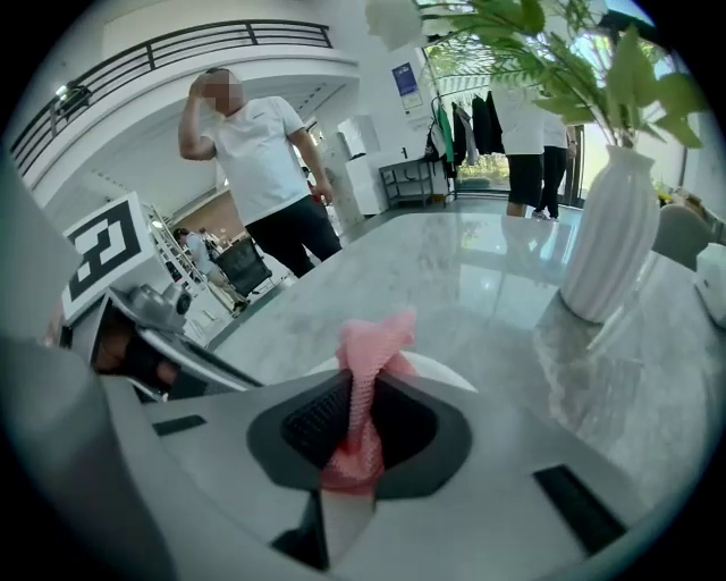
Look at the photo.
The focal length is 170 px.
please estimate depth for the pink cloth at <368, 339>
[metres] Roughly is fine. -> Looks like 0.1 meters.
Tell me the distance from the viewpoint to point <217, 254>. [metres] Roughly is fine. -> That's 2.1 meters.
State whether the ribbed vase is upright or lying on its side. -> Upright.
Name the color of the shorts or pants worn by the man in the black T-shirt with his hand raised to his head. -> Black, but his T-shirt is white.
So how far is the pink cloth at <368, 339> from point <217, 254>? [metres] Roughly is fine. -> Around 3.0 meters.
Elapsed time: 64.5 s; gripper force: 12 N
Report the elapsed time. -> The elapsed time is 64.5 s.
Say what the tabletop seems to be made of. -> Marble or a similar polished stone.
